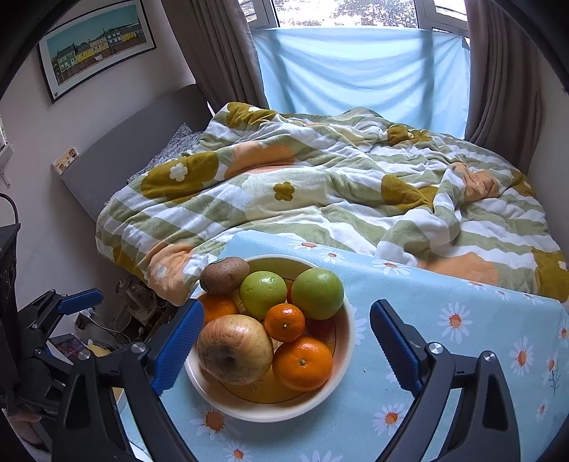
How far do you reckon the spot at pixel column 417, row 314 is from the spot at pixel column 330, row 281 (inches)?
5.1 in.

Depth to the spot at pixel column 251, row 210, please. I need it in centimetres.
66.5 cm.

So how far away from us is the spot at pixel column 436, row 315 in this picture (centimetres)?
21.3 cm.

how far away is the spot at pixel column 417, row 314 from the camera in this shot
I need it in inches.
8.7 in.

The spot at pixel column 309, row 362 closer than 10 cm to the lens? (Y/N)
N.

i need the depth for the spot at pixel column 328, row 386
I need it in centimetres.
17.0 cm.

